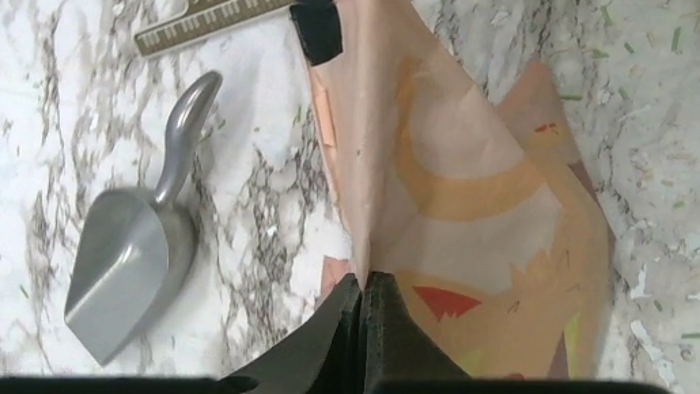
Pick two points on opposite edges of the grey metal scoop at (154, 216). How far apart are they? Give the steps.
Physical span ≈ 6.9 cm
Edges: (95, 202), (194, 227)
Apparent span = √((194 − 95)² + (227 − 202)²) = 102 px
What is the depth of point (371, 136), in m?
0.137
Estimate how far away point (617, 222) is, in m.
0.270
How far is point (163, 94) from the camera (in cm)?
37.8
